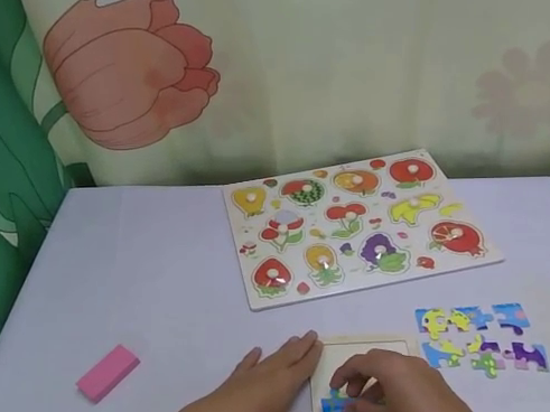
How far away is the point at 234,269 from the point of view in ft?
2.062

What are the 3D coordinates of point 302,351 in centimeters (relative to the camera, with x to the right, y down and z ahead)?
(2.7, 16.1, 52.5)

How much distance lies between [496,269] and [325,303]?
7.82 inches

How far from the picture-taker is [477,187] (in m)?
0.699

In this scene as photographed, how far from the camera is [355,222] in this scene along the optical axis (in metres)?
0.670

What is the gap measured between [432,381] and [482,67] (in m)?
0.448

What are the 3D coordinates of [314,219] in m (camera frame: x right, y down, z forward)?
(0.050, 0.019, 0.678)

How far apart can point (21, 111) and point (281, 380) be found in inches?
20.42

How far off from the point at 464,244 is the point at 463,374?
17.6 centimetres

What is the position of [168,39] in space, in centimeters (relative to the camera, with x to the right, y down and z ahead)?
(-13.2, -22.9, 64.5)

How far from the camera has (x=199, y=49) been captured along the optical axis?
0.661 m

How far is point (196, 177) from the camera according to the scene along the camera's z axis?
83.0 centimetres

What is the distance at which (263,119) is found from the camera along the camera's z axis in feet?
2.363

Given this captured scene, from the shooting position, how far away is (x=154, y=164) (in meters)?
0.790

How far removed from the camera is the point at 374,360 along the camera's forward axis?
17.51 inches

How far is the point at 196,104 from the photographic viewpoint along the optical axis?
726 mm

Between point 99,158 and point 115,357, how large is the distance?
0.351 meters
